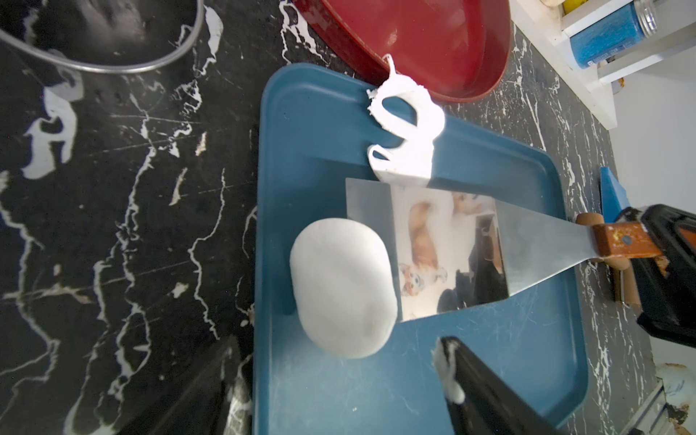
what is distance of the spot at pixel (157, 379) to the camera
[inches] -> ~4.2 in
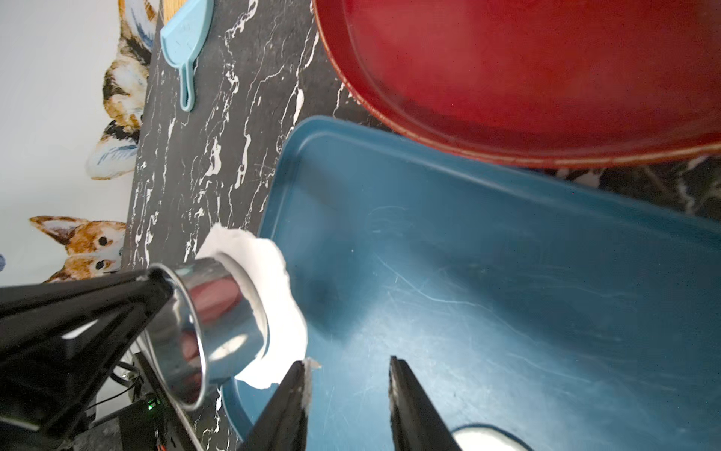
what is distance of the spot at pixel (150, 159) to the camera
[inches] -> ~15.8 in
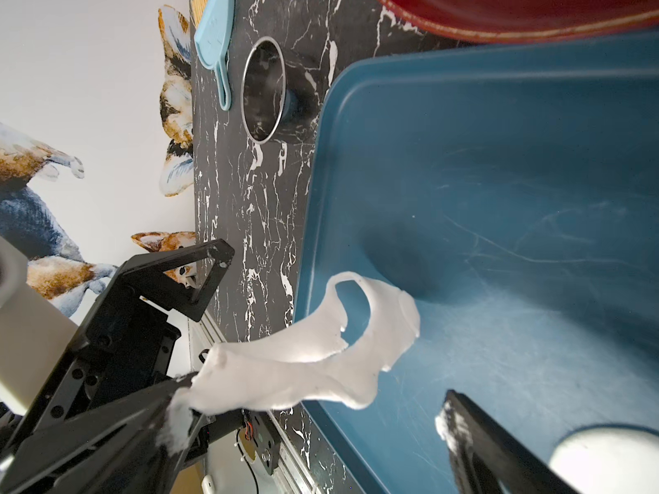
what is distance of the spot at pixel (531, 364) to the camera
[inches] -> ~5.1 in
